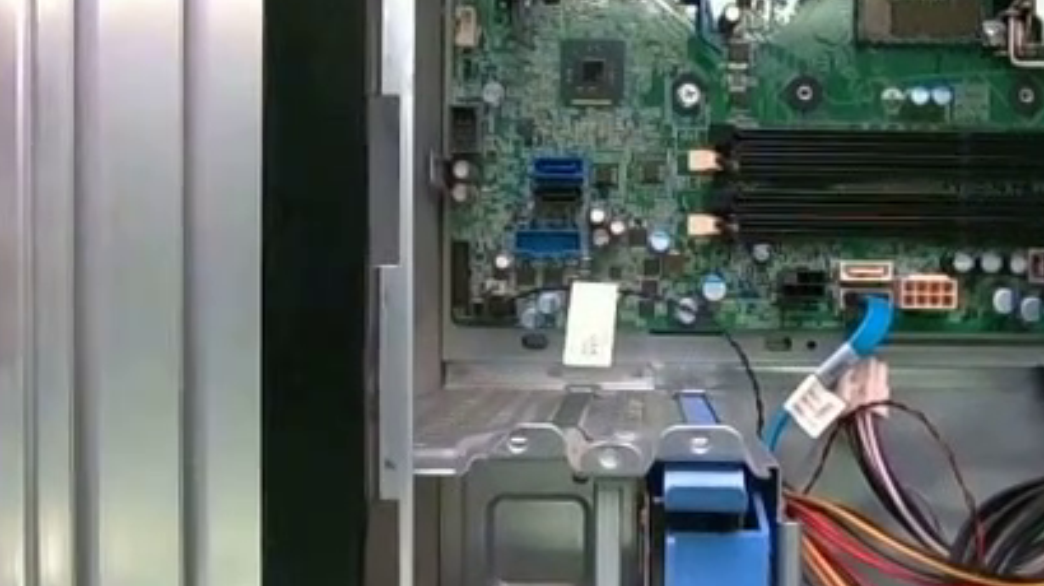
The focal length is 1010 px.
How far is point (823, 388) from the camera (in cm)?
29.2
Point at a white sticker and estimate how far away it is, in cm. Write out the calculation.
Pixel: (592, 307)
Endpoints: (586, 365), (594, 283)
Size in the image = √((594 − 586)² + (365 − 283)²) = 82 px
True size ≈ 2.4 cm
Distance from the camera = focal length × true size / size in the image = 1010 × 2.4 / 82 = 29.6 cm
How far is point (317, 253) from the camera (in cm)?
18.5
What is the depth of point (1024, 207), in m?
0.336
